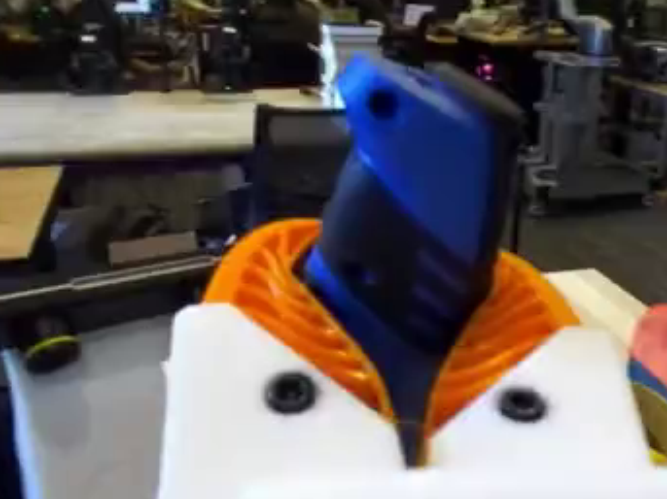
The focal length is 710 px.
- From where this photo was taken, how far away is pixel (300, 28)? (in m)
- approximately 3.021m
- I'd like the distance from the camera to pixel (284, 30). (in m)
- approximately 3.014m
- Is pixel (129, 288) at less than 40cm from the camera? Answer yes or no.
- yes
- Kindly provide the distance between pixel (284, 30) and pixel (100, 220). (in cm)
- approximately 128.3cm
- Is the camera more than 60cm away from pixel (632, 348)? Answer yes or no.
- yes
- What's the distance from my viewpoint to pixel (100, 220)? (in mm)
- approximately 2181mm
